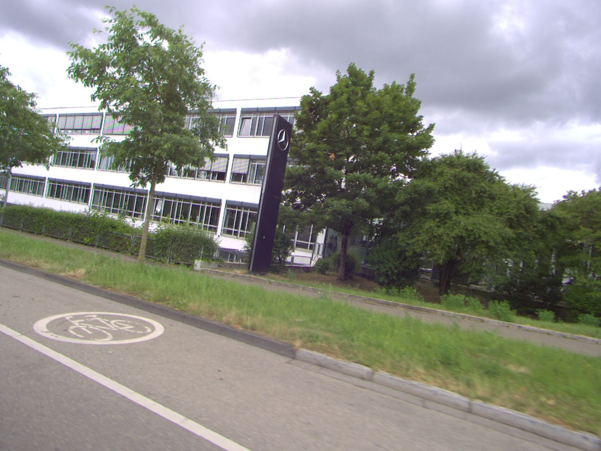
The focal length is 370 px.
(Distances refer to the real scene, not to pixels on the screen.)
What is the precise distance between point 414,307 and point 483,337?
170 inches

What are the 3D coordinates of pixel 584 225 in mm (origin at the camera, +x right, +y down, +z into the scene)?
(10935, 26, 14875)

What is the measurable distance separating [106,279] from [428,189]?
1111 cm

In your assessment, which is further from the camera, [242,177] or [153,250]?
[242,177]

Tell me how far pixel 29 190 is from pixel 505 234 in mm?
51798

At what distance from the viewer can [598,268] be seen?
46.1ft

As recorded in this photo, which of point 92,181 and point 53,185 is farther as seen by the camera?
point 53,185

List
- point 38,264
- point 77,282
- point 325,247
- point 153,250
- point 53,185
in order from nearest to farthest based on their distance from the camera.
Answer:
point 77,282 < point 38,264 < point 153,250 < point 325,247 < point 53,185

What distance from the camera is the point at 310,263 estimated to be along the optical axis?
2619 cm

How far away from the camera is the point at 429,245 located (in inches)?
543

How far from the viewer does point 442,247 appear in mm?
13416

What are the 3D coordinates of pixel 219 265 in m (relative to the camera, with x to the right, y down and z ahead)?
(-3.46, 1.66, 15.65)

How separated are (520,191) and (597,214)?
2555mm

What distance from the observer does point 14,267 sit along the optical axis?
26.8 ft

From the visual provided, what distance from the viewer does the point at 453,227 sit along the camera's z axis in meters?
13.4

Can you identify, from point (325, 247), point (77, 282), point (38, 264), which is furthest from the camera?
point (325, 247)

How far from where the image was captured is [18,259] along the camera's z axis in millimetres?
8667

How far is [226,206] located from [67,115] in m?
25.9

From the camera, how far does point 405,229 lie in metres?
15.2

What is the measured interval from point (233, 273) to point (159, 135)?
6789mm

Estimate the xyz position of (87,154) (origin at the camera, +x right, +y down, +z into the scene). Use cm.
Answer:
(-2319, -740, 3942)

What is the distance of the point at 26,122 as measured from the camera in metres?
13.4

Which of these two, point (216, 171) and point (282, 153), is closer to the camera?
point (282, 153)
